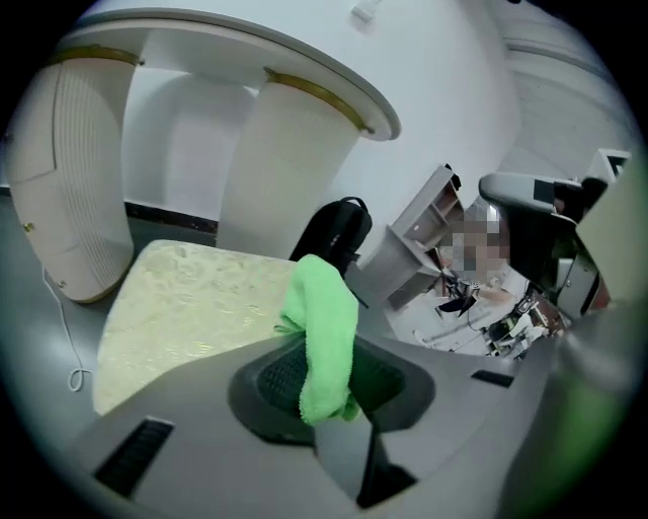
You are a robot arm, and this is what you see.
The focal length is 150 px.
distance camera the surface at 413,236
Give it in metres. 1.373 metres.
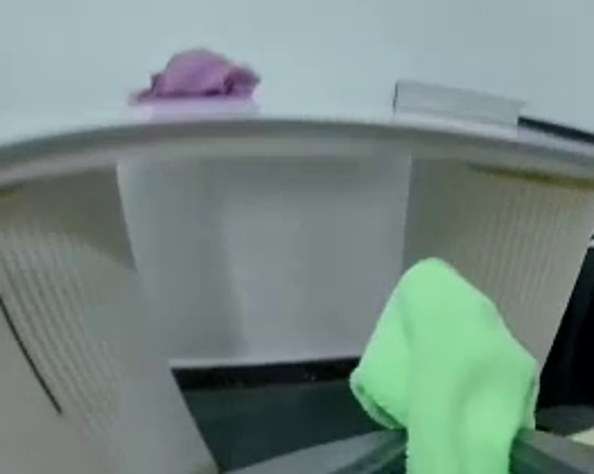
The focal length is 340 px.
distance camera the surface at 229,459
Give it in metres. 0.786 metres.
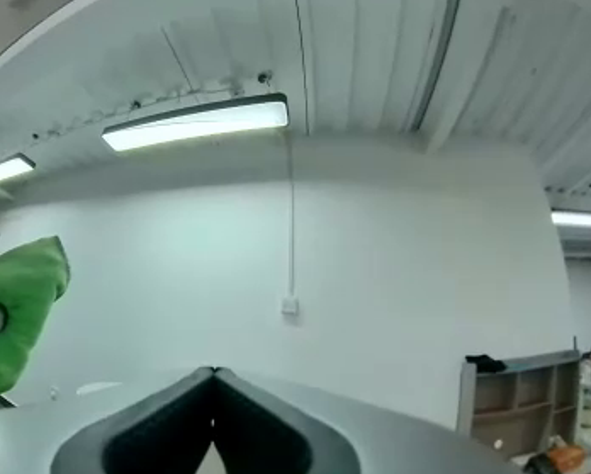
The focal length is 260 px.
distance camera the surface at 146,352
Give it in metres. 1.355 metres.
